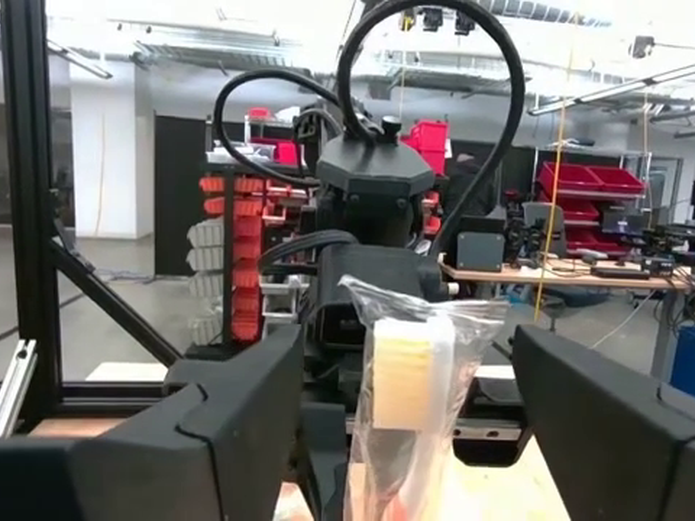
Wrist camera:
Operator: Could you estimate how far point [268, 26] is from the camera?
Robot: Approximately 4.17 m.
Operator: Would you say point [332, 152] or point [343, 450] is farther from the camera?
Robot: The more distant is point [332, 152].
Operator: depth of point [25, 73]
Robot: It's about 0.54 m away.
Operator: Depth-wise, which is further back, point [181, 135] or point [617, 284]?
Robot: point [181, 135]
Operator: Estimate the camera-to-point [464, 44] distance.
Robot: I'd estimate 4.36 m.
